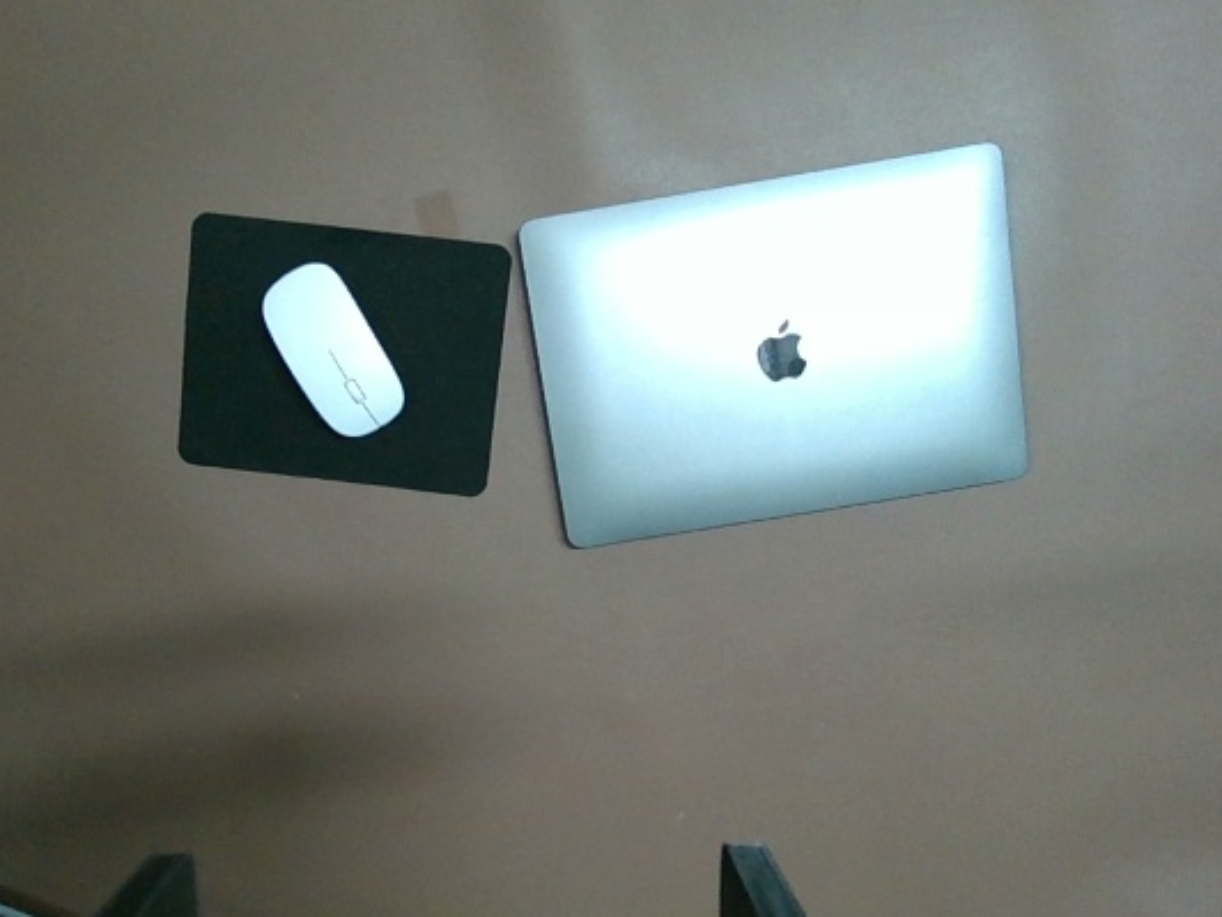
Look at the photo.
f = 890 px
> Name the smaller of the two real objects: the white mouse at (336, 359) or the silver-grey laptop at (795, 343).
the white mouse
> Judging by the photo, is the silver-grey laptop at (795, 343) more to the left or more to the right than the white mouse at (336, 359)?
right
